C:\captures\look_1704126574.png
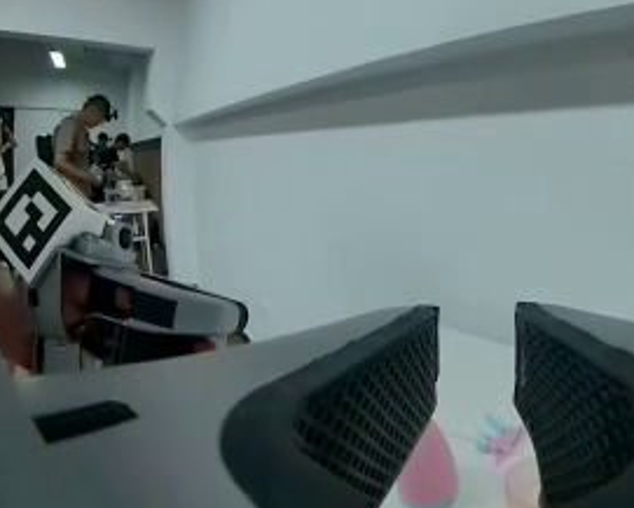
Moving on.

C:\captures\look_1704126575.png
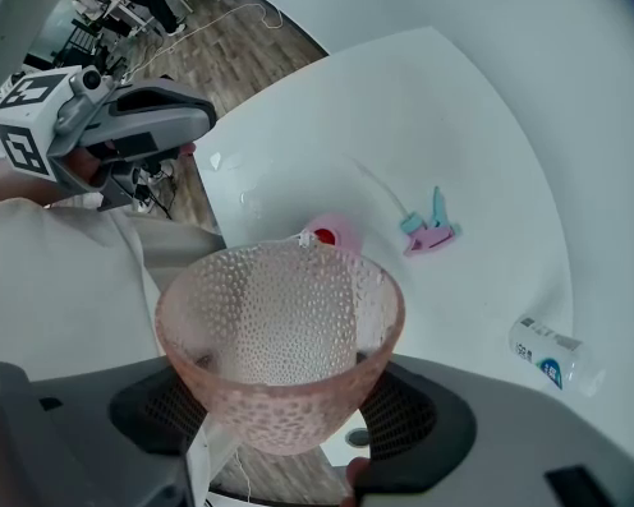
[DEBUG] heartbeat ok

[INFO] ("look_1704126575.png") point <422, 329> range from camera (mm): 289
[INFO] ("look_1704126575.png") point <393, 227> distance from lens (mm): 292
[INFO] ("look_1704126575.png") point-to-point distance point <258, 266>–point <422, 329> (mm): 305
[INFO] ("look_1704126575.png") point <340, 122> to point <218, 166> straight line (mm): 241
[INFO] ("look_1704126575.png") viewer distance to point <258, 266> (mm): 90
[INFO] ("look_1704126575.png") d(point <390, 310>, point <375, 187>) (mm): 265
